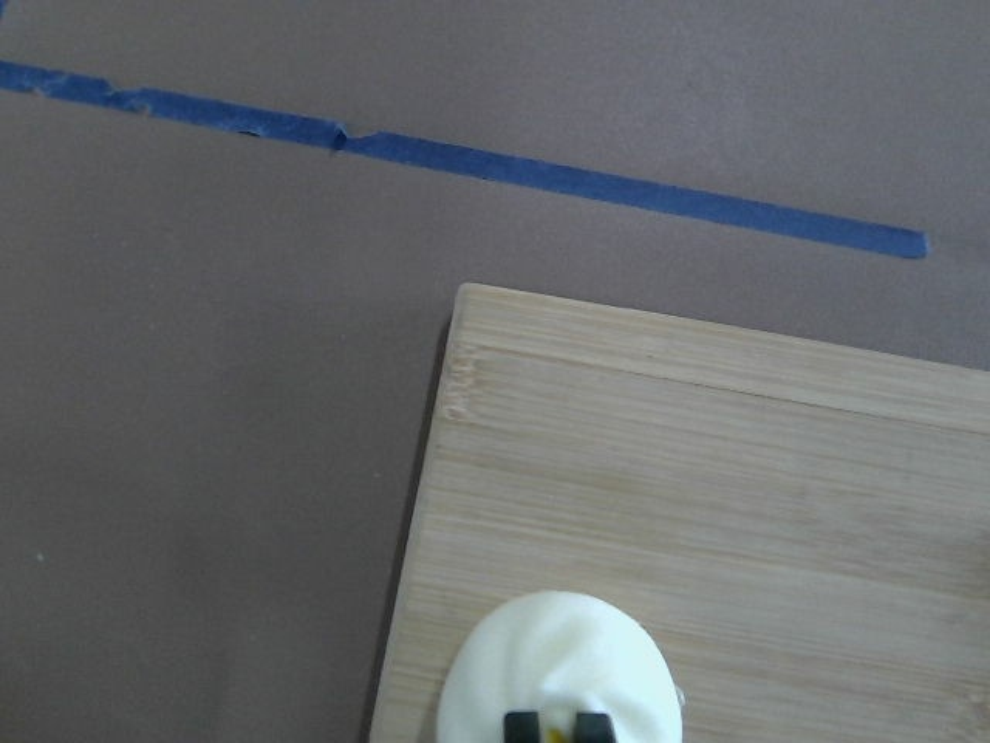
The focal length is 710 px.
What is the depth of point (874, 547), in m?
0.199
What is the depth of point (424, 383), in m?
0.221
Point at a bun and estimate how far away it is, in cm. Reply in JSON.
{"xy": [565, 667], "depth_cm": 17.3}
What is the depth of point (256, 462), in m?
0.215
